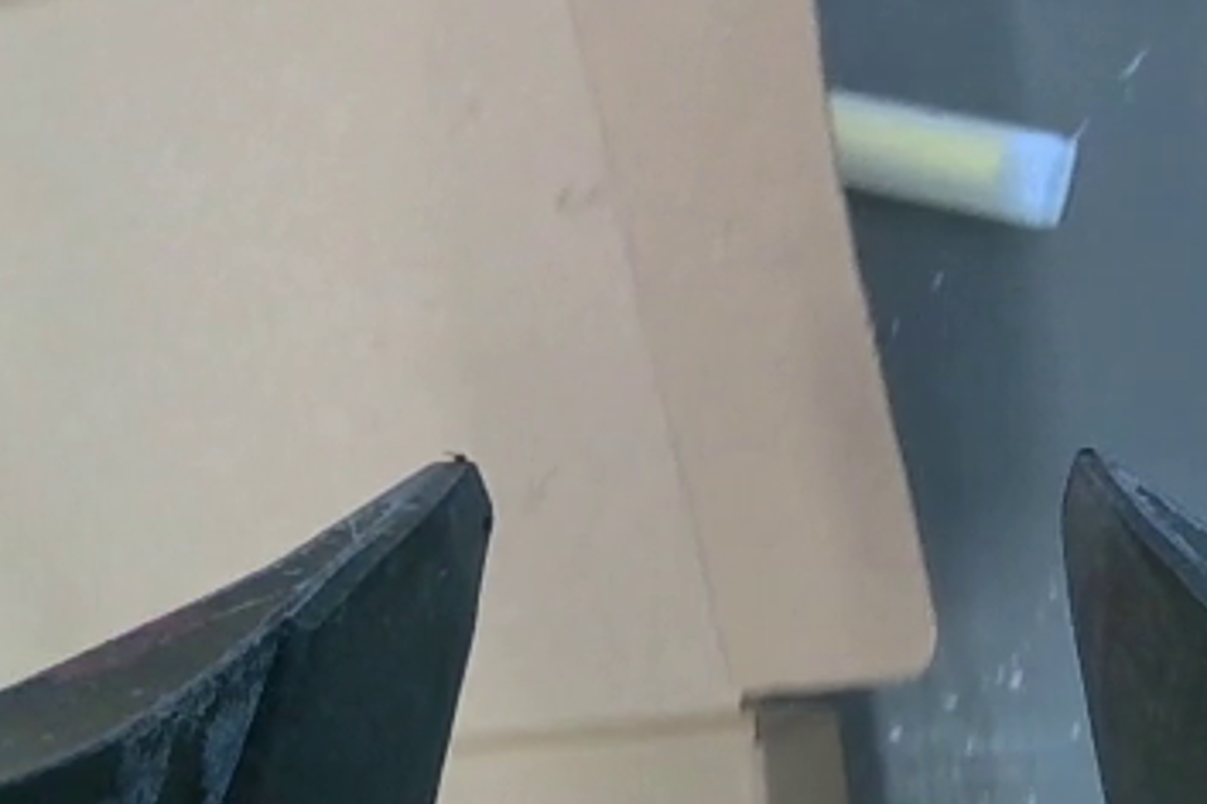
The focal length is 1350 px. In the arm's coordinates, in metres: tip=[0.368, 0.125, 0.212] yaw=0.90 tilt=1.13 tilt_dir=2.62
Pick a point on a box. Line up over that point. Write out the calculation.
Box: pixel (241, 124)
Going straight down, the gripper lands at: (1012, 566)
Offset right in the image ≈ -0.147 m
Offset up in the image ≈ 0.090 m
Image right, in the arm's axes = (cos(yaw), sin(yaw)) = (cos(0.90), sin(0.90)) = (0.622, 0.783)
Image up, in the arm's axes = (-sin(yaw), cos(yaw)) = (-0.783, 0.622)
Move = offset right × image right + offset up × image up = -0.147 × (0.622, 0.783) + 0.090 × (-0.783, 0.622) = (-0.162, -0.059) m
Goal = tip + move = (0.368, 0.125) + (-0.162, -0.059) = (0.206, 0.066) m
Length of the move = √((-0.162)² + (-0.059)²) = 0.172 m
Already lined up (within 0.02 m)? 0.172 ≥ 0.02, so no
